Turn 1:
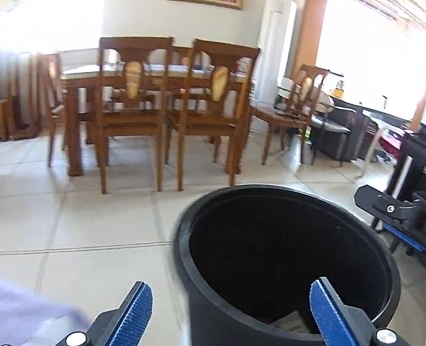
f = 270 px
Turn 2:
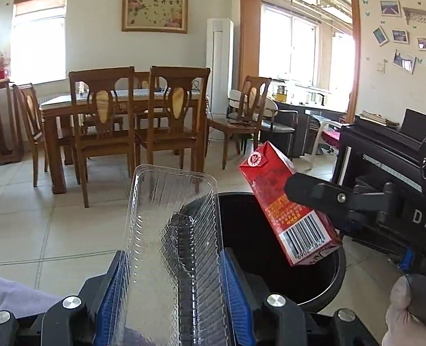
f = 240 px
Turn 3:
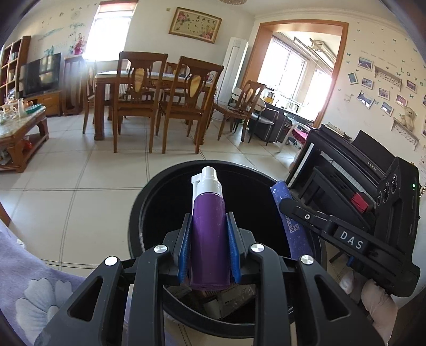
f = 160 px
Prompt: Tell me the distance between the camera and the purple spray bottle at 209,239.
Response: about 10 centimetres

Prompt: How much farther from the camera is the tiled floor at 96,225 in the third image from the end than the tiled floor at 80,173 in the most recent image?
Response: 31 centimetres

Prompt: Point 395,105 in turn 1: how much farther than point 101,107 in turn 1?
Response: about 226 centimetres

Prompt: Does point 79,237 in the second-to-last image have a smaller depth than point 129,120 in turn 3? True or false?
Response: true

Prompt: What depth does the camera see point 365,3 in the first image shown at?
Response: about 330 centimetres

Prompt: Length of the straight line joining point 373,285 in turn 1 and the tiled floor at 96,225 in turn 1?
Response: about 145 centimetres

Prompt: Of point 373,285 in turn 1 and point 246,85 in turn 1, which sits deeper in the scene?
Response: point 246,85 in turn 1

